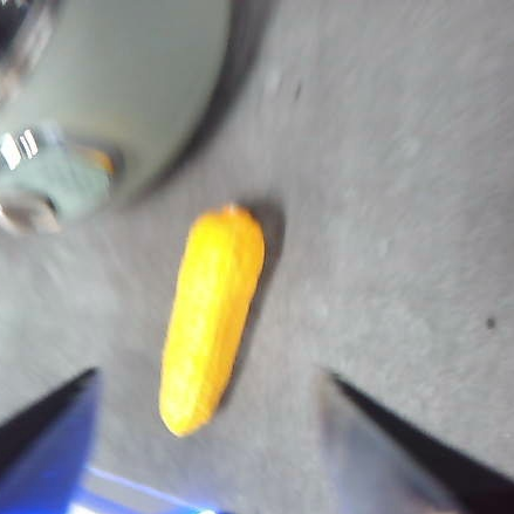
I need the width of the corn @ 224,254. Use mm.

I'd put it at 42 millimeters.

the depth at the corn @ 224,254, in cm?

Roughly 28.4 centimeters.

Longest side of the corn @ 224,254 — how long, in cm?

About 13.5 centimeters, I think.

